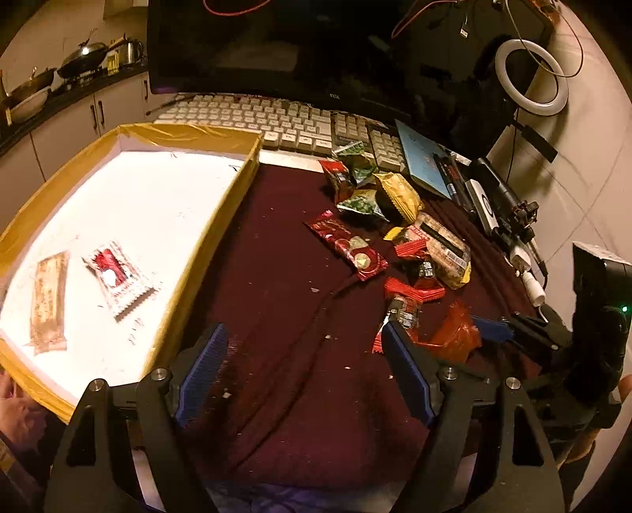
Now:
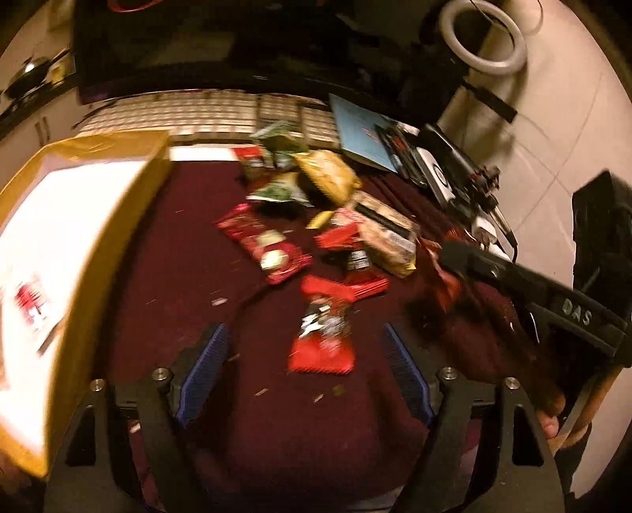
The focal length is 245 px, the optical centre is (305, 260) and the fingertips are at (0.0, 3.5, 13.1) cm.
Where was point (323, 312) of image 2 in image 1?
[400, 309]
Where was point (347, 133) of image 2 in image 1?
[411, 159]
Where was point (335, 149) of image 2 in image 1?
[402, 173]
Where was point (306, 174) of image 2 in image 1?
[386, 193]
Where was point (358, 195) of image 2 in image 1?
[423, 216]
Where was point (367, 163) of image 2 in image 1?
[427, 188]
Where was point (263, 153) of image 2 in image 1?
[344, 169]
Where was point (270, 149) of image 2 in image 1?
[347, 165]
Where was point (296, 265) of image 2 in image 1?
[378, 268]
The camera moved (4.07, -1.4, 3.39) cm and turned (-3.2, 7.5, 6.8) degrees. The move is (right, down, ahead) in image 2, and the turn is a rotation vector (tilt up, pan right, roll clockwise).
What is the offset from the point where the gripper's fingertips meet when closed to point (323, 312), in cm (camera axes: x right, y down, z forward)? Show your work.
Match in image 1: (400, 309)
Lens distortion: too large to triangulate
Estimated depth ~ 15.5 cm
Right of the camera = (x - centre x) * depth / focal length = (323 - 305) * 15.5 / 245 = 1.1 cm
Down from the camera = (y - centre y) * depth / focal length = (312 - 260) * 15.5 / 245 = 3.3 cm
Offset = (right, down, depth) - fingertips = (1.1, 3.3, 15.5) - (0.0, 3.5, 13.1) = (1.1, -0.2, 2.4) cm
Between the fingers? no
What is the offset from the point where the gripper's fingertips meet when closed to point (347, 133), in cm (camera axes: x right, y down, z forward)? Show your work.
Match in image 1: (411, 159)
Lens distortion: too large to triangulate
Estimated depth ~ 28.5 cm
Right of the camera ~ 5.3 cm
Down from the camera ~ -16.5 cm
Offset = (right, down, depth) - fingertips = (5.3, -16.5, 28.5) - (0.0, 3.5, 13.1) = (5.3, -20.0, 15.4) cm
Between the fingers? no
